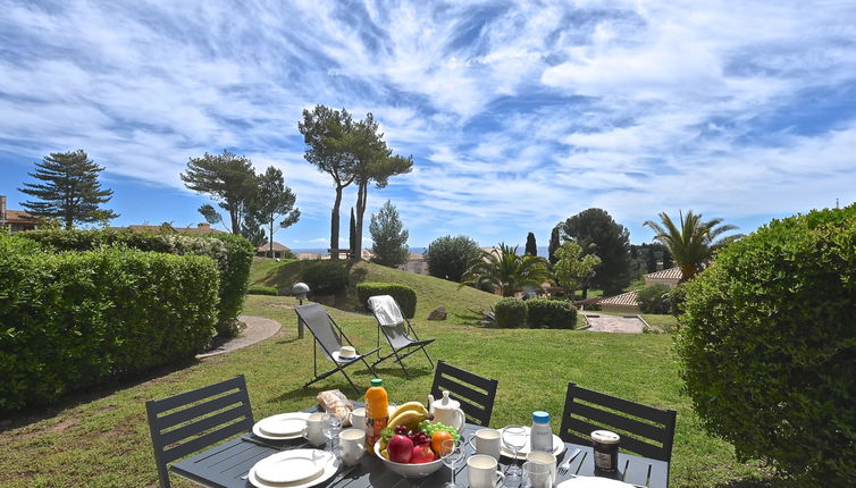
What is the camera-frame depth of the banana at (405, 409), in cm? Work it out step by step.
Edge pixels: (389, 417), (428, 411)
Actual size across the line of sight ≈ 19.1 cm
Size in pixels = √((428 - 389)² + (417 - 411)²) = 39 px
Focal length ≈ 410 px
Depth = focal length · actual size / size in pixels = 410 · 19.1 / 39 = 200.8 cm
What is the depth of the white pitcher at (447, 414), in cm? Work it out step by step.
Edge pixels: (429, 394), (462, 430)
Actual size across the line of sight ≈ 24.5 cm
Size in pixels = √((462 - 429)² + (430 - 394)²) = 49 px
Depth = focal length · actual size / size in pixels = 410 · 24.5 / 49 = 205.0 cm
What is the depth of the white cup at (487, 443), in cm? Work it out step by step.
Edge pixels: (496, 429), (496, 459)
Actual size across the line of sight ≈ 13.9 cm
Size in pixels = 459 - 429 = 30 px
Depth = focal length · actual size / size in pixels = 410 · 13.9 / 30 = 190.0 cm
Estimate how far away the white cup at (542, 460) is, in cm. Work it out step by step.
Edge pixels: (526, 454), (556, 478)
Actual size across the line of sight ≈ 15.4 cm
Size in pixels = √((556 - 526)² + (478 - 454)²) = 38 px
Depth = focal length · actual size / size in pixels = 410 · 15.4 / 38 = 166.2 cm
